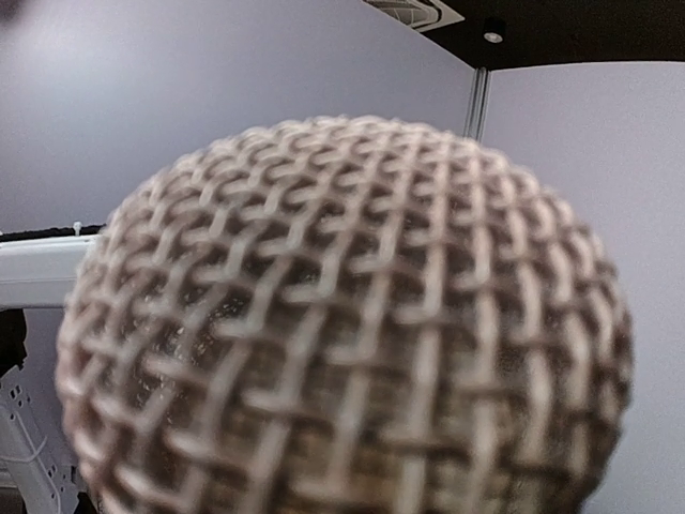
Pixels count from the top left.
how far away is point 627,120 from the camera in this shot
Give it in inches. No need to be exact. 19
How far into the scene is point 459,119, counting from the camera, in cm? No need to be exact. 76
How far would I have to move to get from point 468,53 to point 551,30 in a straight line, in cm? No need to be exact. 82
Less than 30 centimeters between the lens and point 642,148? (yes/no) no
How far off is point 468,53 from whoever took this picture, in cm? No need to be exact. 287
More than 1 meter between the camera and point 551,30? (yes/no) yes
